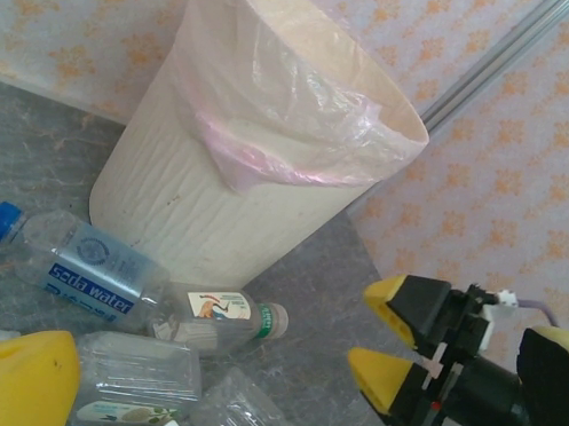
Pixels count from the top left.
Tell me whether the pink liner at (273, 81) is left or right of the end effector.
Answer: Horizontally, the pink liner at (273, 81) is offset from the gripper to the left.
How far must you still advance to be level with the pink liner at (273, 81), in centimeters?
Answer: Along the tool axis, the pink liner at (273, 81) sits beyond the tool tip by 25.8cm.
